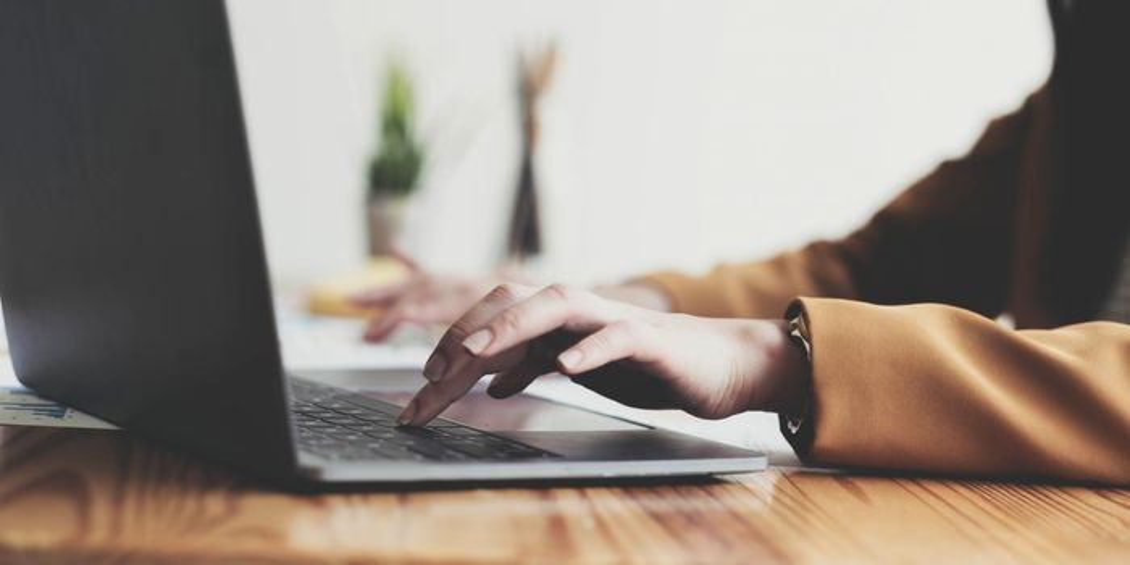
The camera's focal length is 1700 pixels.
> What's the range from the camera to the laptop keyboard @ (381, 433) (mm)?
~772mm
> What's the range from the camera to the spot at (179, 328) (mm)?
~704mm
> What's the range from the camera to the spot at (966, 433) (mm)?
~806mm
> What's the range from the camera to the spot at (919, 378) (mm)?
~815mm
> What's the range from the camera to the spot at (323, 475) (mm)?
~683mm
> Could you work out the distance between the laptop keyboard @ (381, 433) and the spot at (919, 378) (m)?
~0.257m
